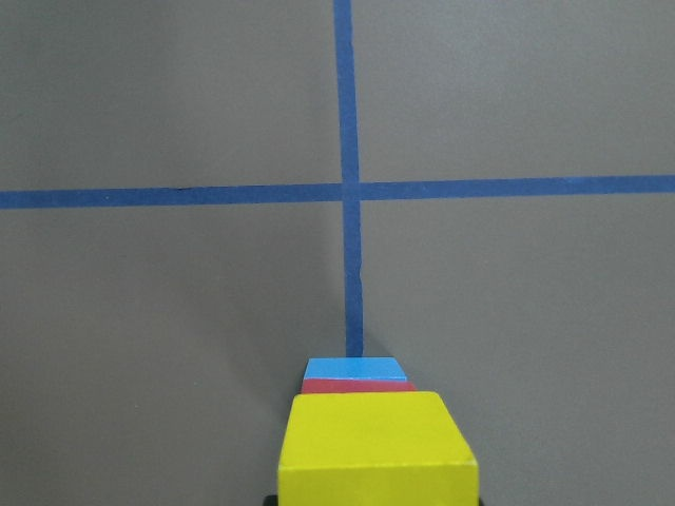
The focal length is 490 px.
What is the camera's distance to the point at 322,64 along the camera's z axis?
27.6cm

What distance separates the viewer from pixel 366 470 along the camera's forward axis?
0.444 ft

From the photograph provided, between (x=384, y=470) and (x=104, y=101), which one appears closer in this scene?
(x=384, y=470)

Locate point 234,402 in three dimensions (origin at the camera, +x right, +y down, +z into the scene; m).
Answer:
(-0.058, 0.082, 0.274)

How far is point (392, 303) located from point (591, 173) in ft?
0.440

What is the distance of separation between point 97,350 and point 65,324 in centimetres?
2.3

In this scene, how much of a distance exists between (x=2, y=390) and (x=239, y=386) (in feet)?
0.435

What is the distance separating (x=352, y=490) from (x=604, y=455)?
0.208 metres

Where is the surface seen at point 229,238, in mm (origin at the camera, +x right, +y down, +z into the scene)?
(-61, -9, 274)

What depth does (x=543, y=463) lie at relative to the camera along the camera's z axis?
27.4 cm

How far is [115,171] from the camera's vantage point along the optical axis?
27.4cm

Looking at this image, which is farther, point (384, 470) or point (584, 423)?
point (584, 423)

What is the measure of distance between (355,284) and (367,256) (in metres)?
0.017

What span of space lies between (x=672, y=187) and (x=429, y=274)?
14.7 centimetres

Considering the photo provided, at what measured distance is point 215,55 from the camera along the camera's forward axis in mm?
275

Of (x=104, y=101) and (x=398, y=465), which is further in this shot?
(x=104, y=101)

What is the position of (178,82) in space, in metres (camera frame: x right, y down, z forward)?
(-0.089, -0.097, 0.275)

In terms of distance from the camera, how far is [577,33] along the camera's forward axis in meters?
0.277

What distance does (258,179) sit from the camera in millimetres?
275

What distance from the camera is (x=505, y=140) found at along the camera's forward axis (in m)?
0.276

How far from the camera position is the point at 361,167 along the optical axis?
0.904 feet
